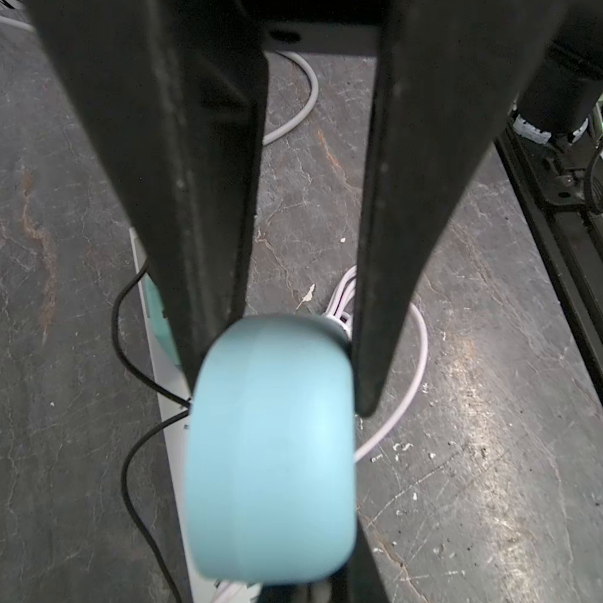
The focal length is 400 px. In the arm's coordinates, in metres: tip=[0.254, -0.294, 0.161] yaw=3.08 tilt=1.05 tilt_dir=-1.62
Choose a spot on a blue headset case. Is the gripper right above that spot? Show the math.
Blue headset case: at (271, 469)
Spot straight below the gripper: (320, 518)
Offset right in the picture ≈ -0.008 m
Offset up in the picture ≈ 0.003 m
Picture right, in the arm's axes = (cos(yaw), sin(yaw)) = (cos(3.08), sin(3.08)) = (-0.998, 0.062)
Picture up, in the arm's axes = (-sin(yaw), cos(yaw)) = (-0.062, -0.998)
Move = offset right × picture right + offset up × picture up = -0.008 × (-0.998, 0.062) + 0.003 × (-0.062, -0.998) = (0.008, -0.003) m
Target = tip + move = (0.254, -0.294) + (0.008, -0.003) = (0.262, -0.297) m
Distance to move = √(0.008² + (-0.003)²) = 0.009 m
Lined up (within 0.02 m)? 0.009 < 0.02, so yes
